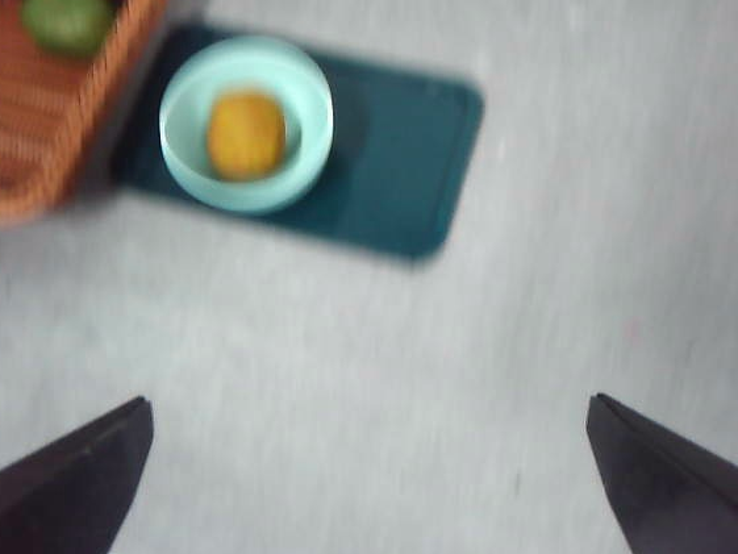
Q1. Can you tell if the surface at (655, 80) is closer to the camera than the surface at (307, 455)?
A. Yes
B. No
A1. B

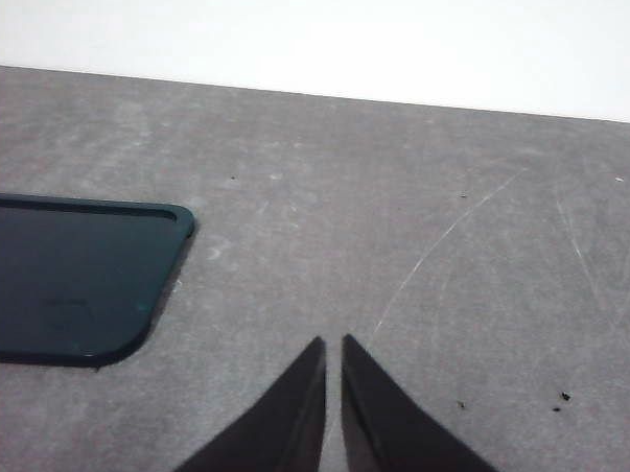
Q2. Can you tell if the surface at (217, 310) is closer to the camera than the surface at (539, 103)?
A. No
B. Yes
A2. B

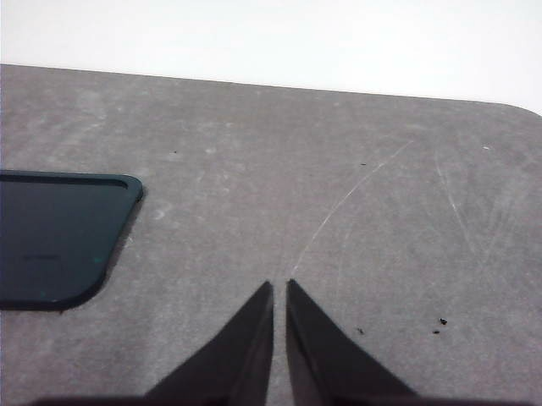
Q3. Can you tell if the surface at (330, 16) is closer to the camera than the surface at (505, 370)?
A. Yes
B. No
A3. B

